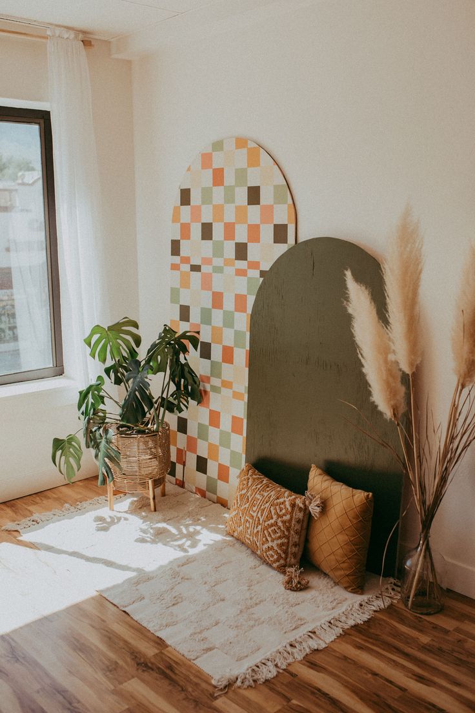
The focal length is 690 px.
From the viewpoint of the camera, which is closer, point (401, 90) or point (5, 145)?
point (401, 90)

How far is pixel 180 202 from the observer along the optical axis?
363 centimetres

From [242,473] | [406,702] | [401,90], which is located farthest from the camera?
[242,473]

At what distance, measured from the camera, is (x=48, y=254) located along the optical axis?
3873 mm

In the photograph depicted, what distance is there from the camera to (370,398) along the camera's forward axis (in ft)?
8.77

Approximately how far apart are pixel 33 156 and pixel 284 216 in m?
1.55

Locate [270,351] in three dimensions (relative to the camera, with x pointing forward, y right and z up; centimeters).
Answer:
(318, 15, 3)

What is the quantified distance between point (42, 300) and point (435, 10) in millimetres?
2492

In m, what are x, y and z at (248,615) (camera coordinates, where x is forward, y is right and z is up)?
(2.61, 0.04, -0.98)

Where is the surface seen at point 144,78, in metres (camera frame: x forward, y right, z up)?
(3.80, -0.51, 1.54)

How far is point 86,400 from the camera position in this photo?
3.49 m

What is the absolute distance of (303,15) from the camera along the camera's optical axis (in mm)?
2902

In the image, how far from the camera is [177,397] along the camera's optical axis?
347 cm

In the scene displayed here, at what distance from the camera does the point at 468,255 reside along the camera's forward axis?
2248 mm

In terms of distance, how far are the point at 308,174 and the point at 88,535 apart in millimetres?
1961

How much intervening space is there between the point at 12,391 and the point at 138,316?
85 centimetres

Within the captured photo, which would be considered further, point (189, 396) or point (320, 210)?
point (189, 396)

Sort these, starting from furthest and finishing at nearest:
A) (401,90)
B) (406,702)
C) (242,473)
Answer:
(242,473) > (401,90) > (406,702)

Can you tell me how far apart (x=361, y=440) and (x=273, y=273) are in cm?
85

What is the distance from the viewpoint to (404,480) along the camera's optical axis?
2811mm

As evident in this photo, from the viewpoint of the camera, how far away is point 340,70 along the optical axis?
110 inches

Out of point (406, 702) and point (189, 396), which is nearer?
point (406, 702)

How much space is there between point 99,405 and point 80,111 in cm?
154
